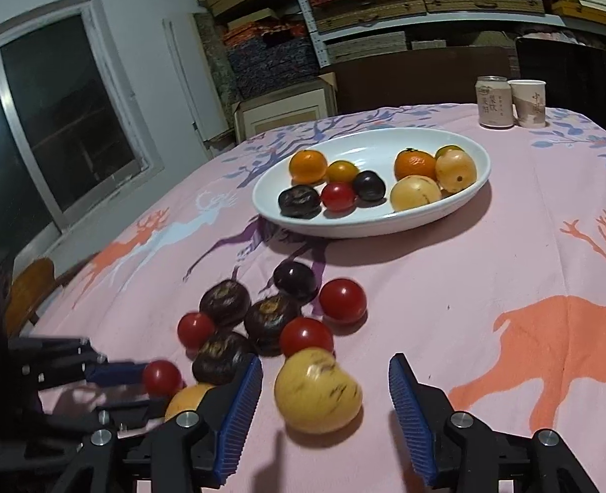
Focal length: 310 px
Depth to the surface at (x=335, y=241), please.
10.3 inches
What's the z-distance of the pale yellow speckled fruit near (x=317, y=390) from the camera?
4.5 inches
I want to know how far the surface at (x=571, y=247) is from the camera.
6.5 inches
Which one is more distant from the lens: the surface at (x=236, y=351) or the surface at (x=257, y=270)?
the surface at (x=257, y=270)
Is the surface at (x=340, y=20) nearer than 100 inches to the camera or not? Return a boolean.
true
Give me the depth of the surface at (x=503, y=133).
15.8 inches
Check whether the distance from the camera to the surface at (x=579, y=346) is below 3.1 inches. Return a boolean.
false
